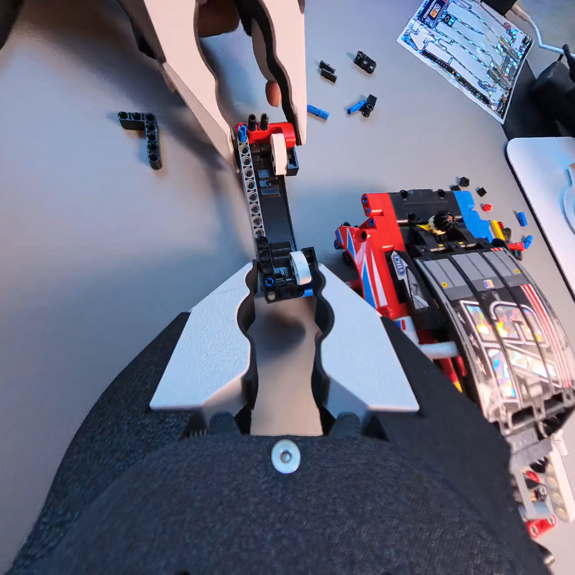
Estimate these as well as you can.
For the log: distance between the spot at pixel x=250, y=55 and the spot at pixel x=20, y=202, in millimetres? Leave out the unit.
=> 213
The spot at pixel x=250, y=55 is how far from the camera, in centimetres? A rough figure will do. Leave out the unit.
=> 22
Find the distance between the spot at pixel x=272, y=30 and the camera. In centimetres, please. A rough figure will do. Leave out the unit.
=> 14
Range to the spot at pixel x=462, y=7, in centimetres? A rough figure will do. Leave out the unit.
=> 33
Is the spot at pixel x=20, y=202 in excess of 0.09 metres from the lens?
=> Yep
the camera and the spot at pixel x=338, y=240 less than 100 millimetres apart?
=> Nope
